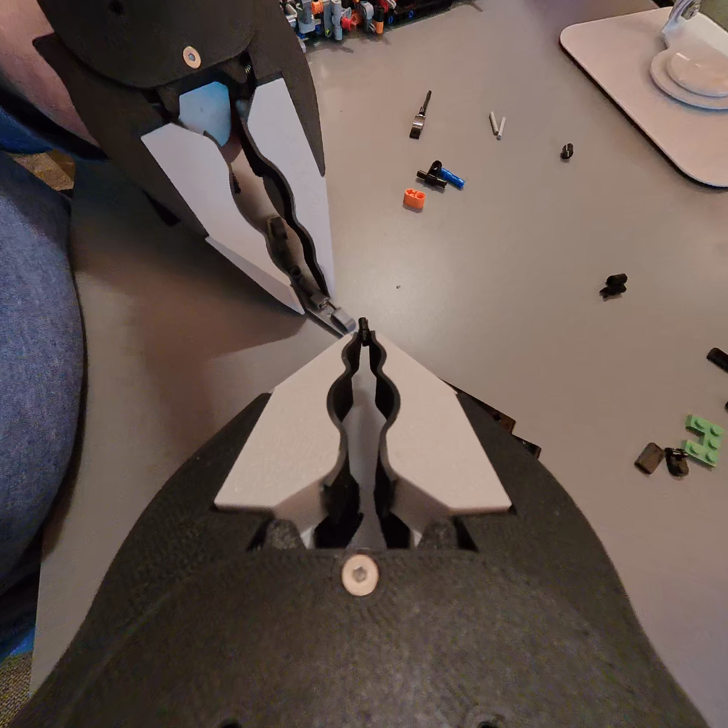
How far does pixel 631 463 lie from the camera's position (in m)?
0.165

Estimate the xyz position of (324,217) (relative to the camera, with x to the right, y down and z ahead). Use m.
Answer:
(-0.021, -0.079, 0.165)

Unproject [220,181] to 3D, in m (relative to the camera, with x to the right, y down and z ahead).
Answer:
(-0.064, -0.082, 0.137)

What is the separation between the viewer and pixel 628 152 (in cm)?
24.9

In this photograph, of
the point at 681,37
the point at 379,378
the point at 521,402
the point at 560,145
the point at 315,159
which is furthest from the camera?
the point at 681,37

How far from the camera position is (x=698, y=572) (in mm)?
147

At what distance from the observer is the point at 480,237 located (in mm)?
217

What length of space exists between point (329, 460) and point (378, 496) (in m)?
0.094

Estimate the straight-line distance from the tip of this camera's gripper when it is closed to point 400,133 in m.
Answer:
0.204

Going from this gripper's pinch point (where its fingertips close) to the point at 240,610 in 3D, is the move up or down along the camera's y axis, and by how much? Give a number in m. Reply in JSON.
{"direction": "down", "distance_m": 0.051}

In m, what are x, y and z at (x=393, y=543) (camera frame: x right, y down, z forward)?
(0.014, 0.088, 0.150)

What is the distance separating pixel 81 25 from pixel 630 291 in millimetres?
296

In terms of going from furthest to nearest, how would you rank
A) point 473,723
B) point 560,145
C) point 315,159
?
point 560,145, point 315,159, point 473,723

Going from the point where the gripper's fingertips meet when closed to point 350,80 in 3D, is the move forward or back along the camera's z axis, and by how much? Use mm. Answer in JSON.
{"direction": "forward", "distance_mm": 123}

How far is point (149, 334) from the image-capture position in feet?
0.611

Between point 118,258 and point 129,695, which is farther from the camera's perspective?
point 118,258

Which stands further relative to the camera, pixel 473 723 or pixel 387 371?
pixel 387 371

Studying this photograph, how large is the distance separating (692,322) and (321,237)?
0.784ft

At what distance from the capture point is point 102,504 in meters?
0.154

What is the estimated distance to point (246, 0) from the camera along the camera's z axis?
117mm

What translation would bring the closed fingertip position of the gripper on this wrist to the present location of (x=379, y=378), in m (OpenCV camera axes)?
(0.005, 0.020, -0.049)

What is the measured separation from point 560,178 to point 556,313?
12.3 centimetres

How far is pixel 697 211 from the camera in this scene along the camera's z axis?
228 millimetres

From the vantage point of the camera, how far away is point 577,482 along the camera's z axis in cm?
16.1

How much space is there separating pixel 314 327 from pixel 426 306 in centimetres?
7.3

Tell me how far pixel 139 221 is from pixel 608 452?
0.331 m

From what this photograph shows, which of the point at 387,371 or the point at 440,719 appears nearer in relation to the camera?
the point at 440,719
